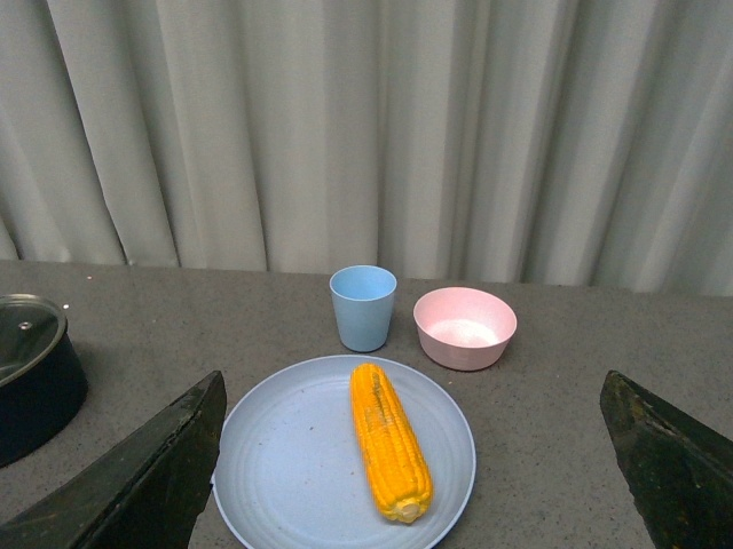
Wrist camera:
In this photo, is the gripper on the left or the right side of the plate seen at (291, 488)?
right
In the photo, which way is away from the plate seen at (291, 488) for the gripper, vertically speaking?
up
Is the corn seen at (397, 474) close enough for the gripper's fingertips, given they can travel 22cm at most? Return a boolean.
false
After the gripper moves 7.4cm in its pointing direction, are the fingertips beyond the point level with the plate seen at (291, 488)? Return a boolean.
false
